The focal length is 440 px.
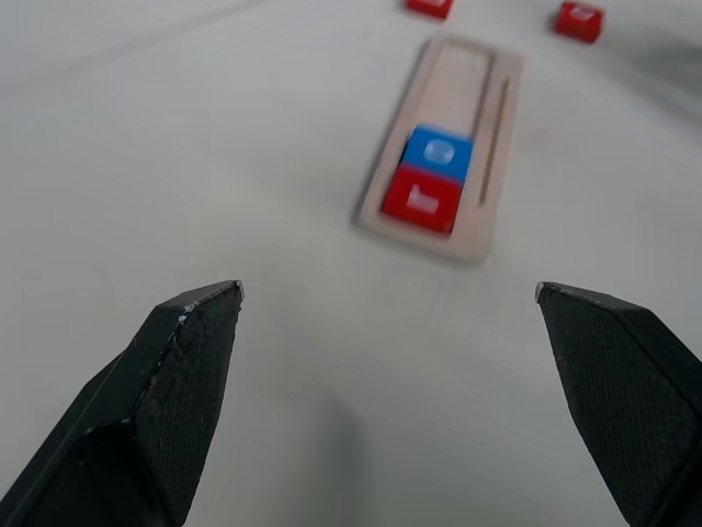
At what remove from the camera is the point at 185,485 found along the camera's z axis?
7.0 cm

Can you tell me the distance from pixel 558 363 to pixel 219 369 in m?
0.072

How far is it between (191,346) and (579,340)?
7.3 cm

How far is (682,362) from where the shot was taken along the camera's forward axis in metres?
0.063

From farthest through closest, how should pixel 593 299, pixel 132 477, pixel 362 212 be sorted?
pixel 362 212 → pixel 593 299 → pixel 132 477

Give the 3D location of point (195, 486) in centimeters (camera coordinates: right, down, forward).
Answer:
(-2.7, 3.8, 7.4)

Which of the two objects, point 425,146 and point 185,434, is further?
point 425,146

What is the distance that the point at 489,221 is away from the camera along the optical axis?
0.201m

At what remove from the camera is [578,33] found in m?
0.291

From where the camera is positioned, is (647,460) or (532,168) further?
(532,168)

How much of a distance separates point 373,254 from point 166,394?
13.0cm

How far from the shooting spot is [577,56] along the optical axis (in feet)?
0.919

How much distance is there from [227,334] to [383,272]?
0.097m

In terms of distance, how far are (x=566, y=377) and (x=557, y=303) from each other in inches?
0.62

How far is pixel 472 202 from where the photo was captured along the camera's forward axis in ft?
0.674

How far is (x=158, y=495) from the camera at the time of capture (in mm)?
62

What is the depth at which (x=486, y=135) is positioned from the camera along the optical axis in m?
0.231

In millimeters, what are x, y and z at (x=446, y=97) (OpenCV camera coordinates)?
(54, -96, 245)

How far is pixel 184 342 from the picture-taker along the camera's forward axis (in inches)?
2.76

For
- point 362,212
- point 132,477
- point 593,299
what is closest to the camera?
point 132,477

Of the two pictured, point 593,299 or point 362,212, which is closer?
point 593,299

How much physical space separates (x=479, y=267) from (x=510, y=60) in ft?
0.523

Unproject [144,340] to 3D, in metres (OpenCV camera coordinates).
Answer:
(-0.032, 0.012, 0.067)
